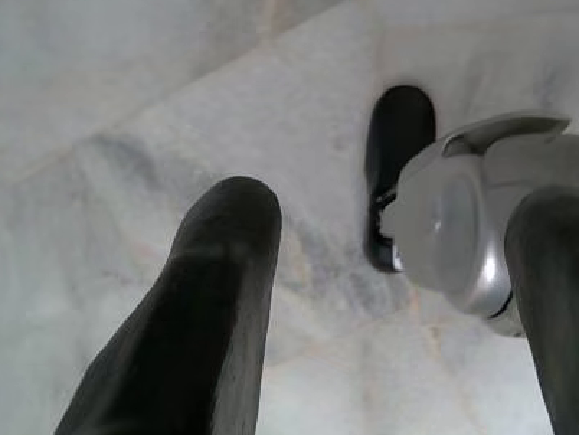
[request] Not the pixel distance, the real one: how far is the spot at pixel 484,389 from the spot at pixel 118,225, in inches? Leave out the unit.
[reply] 17.8
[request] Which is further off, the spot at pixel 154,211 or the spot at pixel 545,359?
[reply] spot at pixel 154,211
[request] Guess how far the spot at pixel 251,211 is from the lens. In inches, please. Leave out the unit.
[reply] 3.7
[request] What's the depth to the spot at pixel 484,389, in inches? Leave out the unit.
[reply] 25.5
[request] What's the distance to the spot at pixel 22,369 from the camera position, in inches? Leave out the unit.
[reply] 29.1
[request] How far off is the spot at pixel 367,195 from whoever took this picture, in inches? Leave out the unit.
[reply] 24.9
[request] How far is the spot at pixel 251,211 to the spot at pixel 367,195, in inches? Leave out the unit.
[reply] 21.5
